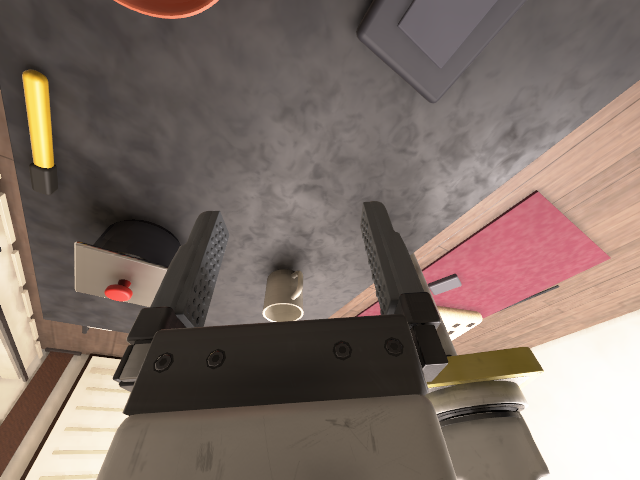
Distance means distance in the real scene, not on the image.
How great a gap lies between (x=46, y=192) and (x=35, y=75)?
6.63 inches

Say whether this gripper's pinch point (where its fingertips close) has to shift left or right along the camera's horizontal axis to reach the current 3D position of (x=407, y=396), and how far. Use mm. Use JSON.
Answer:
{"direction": "right", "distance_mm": 33}

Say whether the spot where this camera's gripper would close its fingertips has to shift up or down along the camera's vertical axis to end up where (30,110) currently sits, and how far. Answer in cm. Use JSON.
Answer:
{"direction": "up", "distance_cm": 14.0}

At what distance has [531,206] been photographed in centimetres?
145.0

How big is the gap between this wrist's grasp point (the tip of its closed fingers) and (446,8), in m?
0.282

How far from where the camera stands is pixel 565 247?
5.700 feet

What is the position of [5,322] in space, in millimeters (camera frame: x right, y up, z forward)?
(-1886, -495, 1521)

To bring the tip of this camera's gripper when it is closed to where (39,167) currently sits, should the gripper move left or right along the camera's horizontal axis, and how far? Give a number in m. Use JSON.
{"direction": "left", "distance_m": 0.367}

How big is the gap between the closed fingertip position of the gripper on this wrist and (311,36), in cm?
25.7

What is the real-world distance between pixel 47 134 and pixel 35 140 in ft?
0.053

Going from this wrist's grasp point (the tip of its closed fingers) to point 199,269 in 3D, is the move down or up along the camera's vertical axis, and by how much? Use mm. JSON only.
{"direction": "down", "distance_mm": 22}

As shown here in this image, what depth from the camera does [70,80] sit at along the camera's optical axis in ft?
0.958

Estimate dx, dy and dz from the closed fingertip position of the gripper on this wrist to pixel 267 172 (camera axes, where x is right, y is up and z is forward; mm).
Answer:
(-67, 93, 261)

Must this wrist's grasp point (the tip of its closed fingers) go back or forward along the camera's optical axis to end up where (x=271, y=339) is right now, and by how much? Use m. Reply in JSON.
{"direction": "back", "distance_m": 0.063}

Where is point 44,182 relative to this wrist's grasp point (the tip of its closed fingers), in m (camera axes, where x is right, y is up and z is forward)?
(-0.374, 0.070, 0.228)

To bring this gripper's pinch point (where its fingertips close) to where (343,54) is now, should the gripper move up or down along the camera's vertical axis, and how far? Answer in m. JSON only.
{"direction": "up", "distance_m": 0.201}

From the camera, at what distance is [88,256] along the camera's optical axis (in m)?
0.369

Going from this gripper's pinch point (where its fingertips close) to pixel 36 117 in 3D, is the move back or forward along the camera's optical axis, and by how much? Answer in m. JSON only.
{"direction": "forward", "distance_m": 0.172}

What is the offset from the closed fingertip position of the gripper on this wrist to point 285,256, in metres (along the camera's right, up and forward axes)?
(-0.059, -0.046, 0.404)
